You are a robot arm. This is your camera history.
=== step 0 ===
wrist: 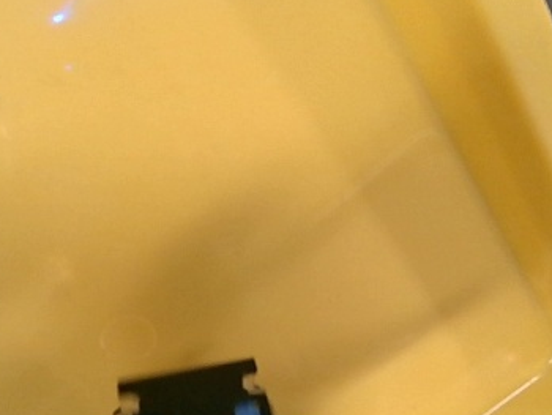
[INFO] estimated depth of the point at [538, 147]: 6.7 inches
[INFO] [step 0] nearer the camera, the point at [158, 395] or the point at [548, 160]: the point at [158, 395]
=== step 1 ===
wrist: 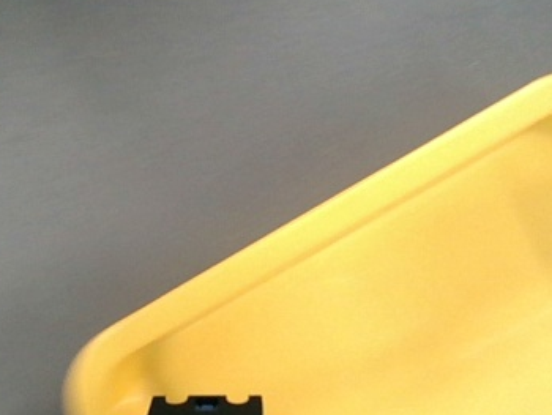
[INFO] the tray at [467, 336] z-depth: 11.6 inches
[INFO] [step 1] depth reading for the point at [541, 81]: 9.9 inches
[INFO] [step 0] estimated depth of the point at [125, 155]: 6.3 inches
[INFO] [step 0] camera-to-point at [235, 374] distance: 5.9 inches
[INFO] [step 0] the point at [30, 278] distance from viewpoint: 6.4 inches
